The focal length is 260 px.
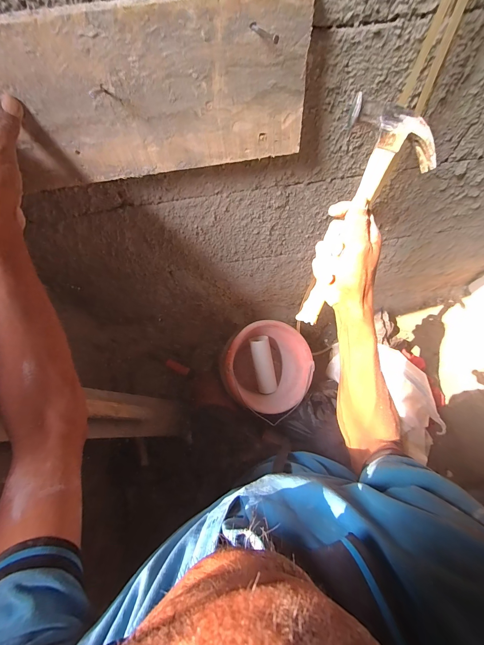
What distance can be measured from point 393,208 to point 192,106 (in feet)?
1.539

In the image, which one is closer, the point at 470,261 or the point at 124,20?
the point at 124,20

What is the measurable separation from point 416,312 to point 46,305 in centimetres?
113.3

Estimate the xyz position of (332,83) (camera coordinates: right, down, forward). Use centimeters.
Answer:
(12.0, -31.7, 34.5)

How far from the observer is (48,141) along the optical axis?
0.338 meters

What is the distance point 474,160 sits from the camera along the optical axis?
1.610ft

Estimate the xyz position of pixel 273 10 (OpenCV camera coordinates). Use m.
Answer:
(0.032, -0.315, 0.262)

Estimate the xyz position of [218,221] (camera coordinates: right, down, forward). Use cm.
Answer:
(-4.8, -20.7, 53.4)

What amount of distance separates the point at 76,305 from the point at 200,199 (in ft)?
1.774

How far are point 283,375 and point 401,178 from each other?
1.919ft

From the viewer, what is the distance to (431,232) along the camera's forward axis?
0.673 metres

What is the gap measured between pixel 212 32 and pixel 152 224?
0.308m

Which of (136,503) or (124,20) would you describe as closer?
(124,20)

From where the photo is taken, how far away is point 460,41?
0.326 metres

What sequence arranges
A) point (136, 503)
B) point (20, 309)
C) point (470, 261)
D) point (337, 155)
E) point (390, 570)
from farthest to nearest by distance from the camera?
point (470, 261)
point (136, 503)
point (337, 155)
point (20, 309)
point (390, 570)

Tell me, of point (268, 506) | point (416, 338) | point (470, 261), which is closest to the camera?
point (268, 506)

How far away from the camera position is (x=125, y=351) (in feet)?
3.030

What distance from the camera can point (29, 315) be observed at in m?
0.287

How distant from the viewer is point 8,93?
0.948 feet

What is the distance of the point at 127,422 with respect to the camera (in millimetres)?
662

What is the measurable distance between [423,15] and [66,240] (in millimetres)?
633

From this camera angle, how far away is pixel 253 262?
67.4 centimetres

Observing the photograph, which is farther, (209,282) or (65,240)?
(209,282)
